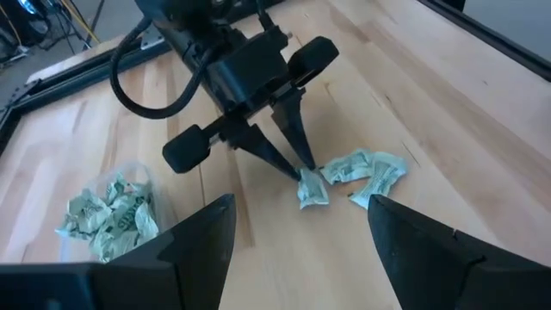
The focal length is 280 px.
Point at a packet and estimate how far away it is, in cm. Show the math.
Position in the image: (313, 191)
Edge pixels: (298, 188), (323, 184)
Size in pixels = √((323 - 298)² + (188 - 184)²) = 25 px
Real size ≈ 2.3 cm
Distance = focal length × real size / size in pixels = 280 × 2.3 / 25 = 25.8 cm
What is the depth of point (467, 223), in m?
0.213
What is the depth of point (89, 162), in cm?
38.7
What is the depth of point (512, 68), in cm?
28.6
